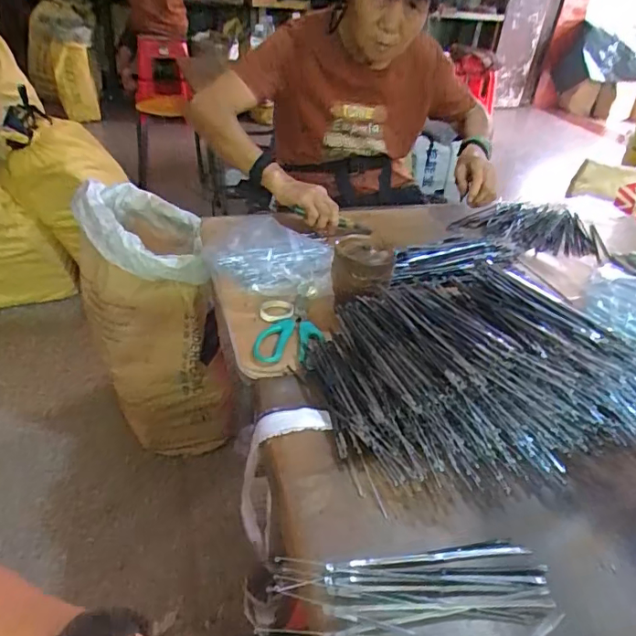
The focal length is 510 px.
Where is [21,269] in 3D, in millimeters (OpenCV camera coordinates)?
(-826, -136, 1435)

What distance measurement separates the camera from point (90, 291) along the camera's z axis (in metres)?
1.114

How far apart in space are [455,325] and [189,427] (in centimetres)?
86.0

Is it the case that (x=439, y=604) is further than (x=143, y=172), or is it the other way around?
(x=143, y=172)

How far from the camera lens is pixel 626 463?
576 mm

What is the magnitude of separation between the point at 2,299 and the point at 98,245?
679 mm

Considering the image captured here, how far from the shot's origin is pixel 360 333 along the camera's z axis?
630mm

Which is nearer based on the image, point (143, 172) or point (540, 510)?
point (540, 510)

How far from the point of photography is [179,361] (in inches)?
44.01

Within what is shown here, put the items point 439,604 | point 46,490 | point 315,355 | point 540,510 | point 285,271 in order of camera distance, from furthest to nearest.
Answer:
point 46,490, point 285,271, point 315,355, point 540,510, point 439,604

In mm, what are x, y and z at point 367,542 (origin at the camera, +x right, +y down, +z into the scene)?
(45, 204, 468)

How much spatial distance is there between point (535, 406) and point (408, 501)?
0.163 metres

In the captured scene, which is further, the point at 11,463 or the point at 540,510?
the point at 11,463

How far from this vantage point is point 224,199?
88.20 inches

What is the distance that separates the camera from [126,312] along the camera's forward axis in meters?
1.072

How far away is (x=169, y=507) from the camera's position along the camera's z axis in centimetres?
114.1

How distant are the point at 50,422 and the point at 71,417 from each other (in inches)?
2.02

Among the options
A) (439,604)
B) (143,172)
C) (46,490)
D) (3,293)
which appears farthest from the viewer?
(143,172)

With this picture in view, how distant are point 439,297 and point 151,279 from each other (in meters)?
0.631

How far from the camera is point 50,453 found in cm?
122.7

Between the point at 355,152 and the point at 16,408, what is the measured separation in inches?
45.05

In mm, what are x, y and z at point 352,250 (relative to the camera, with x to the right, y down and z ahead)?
(47, -93, 710)

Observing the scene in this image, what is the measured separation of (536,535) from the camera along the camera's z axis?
0.489 metres
